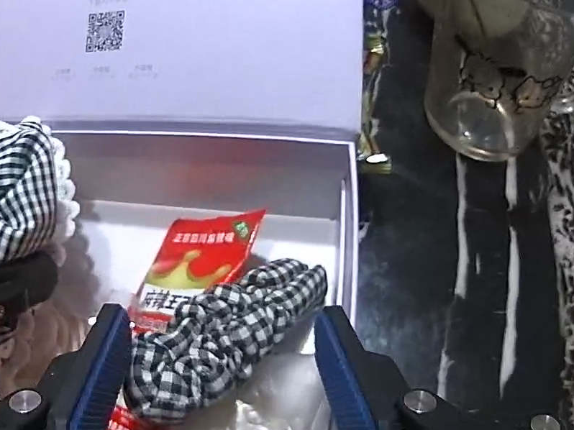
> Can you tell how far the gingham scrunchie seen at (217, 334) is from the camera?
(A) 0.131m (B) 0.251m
A
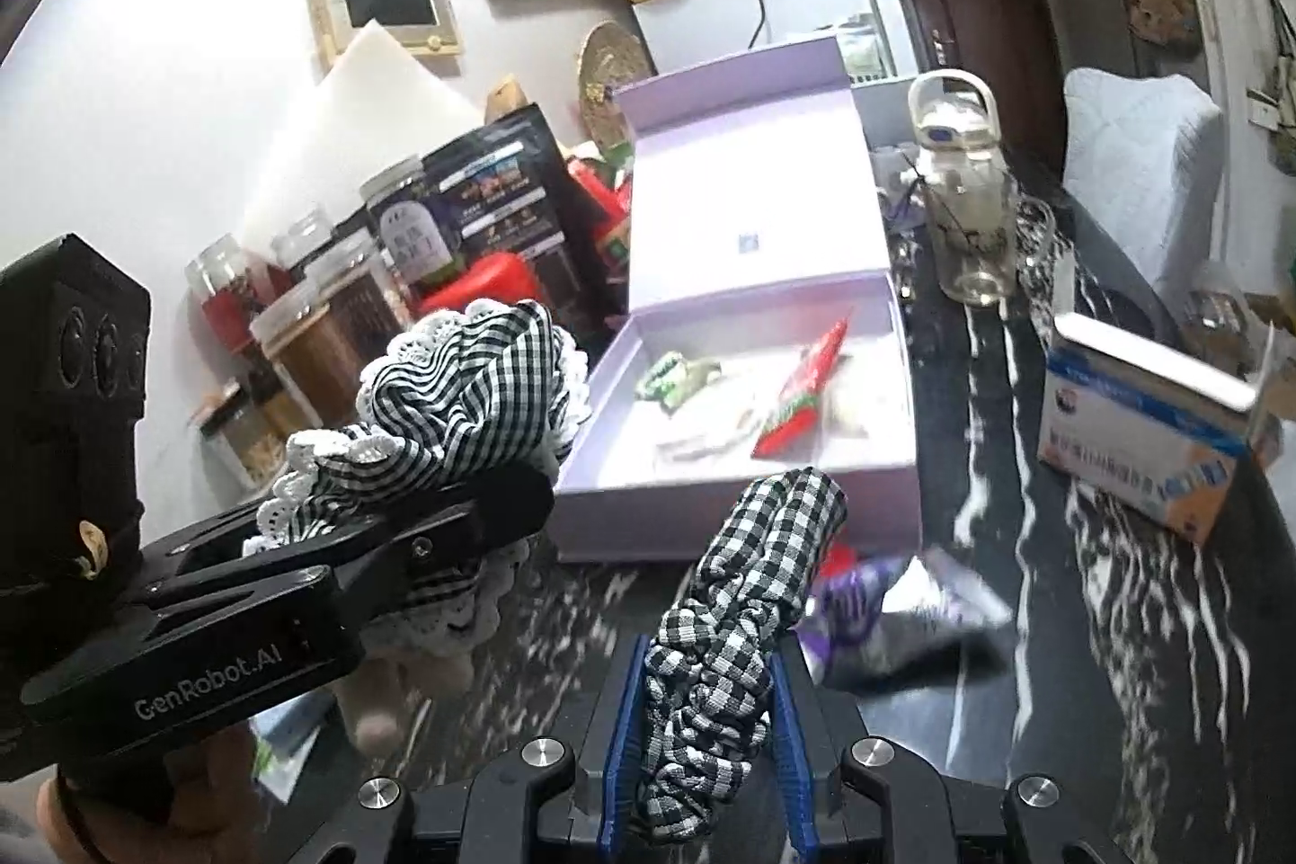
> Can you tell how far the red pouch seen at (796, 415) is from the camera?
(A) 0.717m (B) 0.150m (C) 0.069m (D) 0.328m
D
